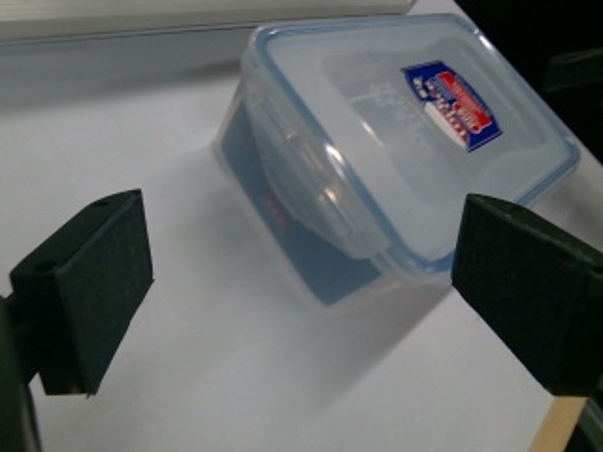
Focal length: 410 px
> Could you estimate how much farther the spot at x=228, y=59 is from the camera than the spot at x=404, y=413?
about 2.1 inches
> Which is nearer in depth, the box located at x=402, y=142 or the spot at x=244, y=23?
the box located at x=402, y=142
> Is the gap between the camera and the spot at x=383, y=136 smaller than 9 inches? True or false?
true
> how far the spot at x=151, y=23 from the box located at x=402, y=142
about 6.2 inches
